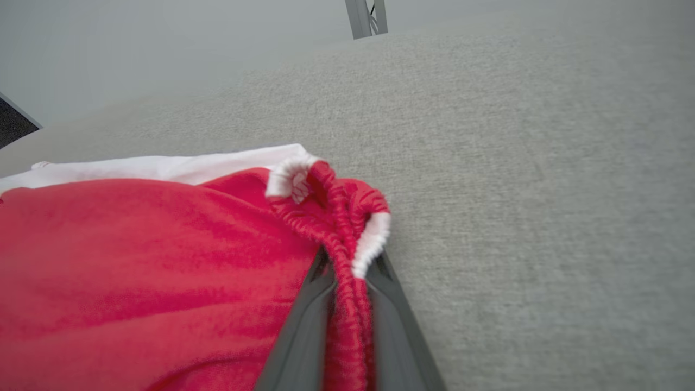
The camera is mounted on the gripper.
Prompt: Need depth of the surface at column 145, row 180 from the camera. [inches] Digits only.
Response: 5.0

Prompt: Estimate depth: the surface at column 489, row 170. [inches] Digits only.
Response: 4.3

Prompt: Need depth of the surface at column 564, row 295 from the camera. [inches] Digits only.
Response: 3.0

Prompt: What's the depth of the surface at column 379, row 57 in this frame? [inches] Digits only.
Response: 7.9

